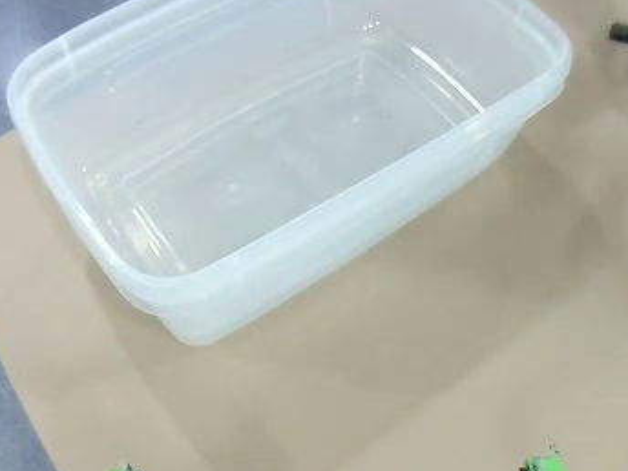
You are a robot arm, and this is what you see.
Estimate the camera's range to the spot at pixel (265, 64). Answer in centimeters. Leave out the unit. 50.9
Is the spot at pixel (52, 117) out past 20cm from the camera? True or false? true
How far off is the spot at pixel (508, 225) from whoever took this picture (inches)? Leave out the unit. 18.6
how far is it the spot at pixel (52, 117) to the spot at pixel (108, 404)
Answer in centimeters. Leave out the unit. 18.3
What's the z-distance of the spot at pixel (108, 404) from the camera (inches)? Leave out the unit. 15.4
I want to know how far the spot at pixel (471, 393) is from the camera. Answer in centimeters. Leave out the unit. 40.5
